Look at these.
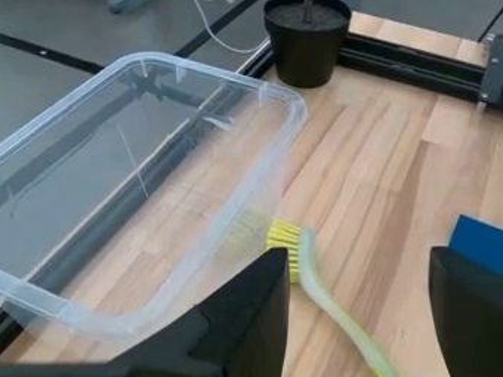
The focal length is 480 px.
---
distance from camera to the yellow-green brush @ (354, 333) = 0.40 m
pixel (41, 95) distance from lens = 2.16 m
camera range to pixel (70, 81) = 2.22 m
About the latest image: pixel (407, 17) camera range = 2.65 m
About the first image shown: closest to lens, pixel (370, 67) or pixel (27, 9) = Pixel (370, 67)
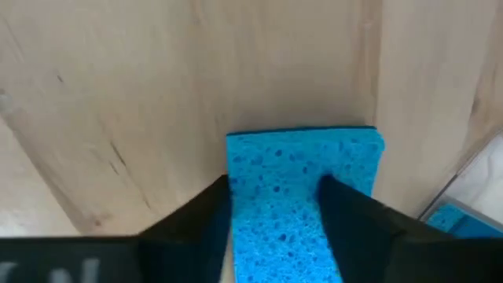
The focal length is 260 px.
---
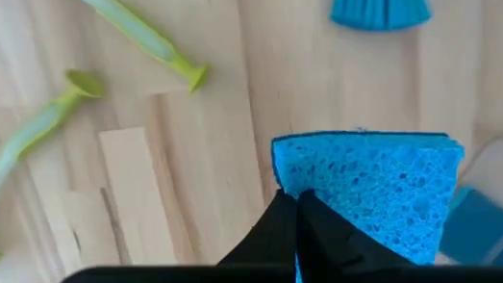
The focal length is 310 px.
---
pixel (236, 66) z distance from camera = 0.25 m
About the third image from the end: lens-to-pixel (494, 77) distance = 0.65 m
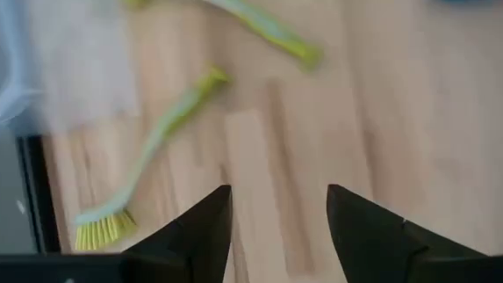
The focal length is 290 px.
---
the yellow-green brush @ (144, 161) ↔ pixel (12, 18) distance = 0.27 m
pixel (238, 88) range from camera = 0.30 m
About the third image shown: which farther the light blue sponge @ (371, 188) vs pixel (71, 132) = Pixel (71, 132)
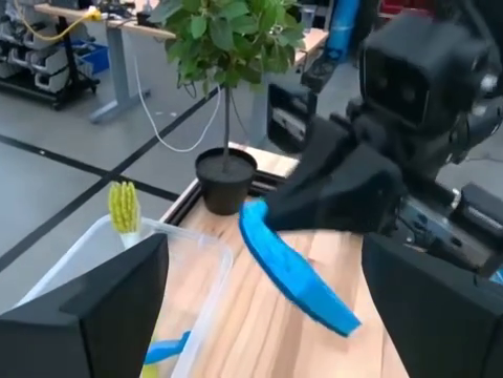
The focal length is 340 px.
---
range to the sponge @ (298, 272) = 0.15 m
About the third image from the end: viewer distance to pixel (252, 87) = 0.26 m
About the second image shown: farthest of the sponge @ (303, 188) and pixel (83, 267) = The sponge @ (303, 188)
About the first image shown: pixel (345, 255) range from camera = 0.47 m
